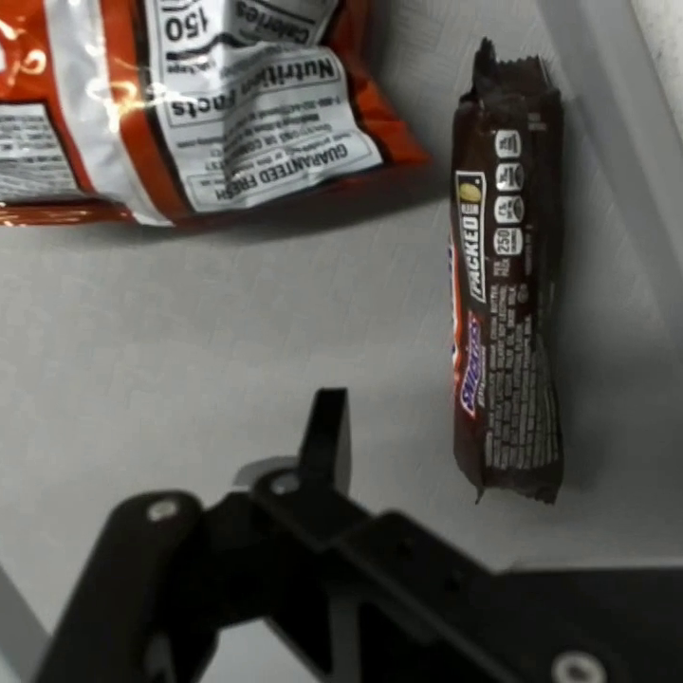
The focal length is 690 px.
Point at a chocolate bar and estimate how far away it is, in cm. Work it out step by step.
Pixel: (508, 304)
Edges: (507, 61), (507, 489)
Span in the image = 489 - 61 = 428 px
Actual span ≈ 12.8 cm
Distance = focal length * actual span / span in the image = 690 * 12.8 / 428 = 20.6 cm
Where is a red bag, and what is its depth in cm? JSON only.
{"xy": [172, 109], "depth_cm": 16.2}
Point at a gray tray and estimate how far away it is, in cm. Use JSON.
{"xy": [124, 379], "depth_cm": 24.5}
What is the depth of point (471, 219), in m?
0.19
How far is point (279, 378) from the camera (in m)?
0.24
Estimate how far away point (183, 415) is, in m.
0.25
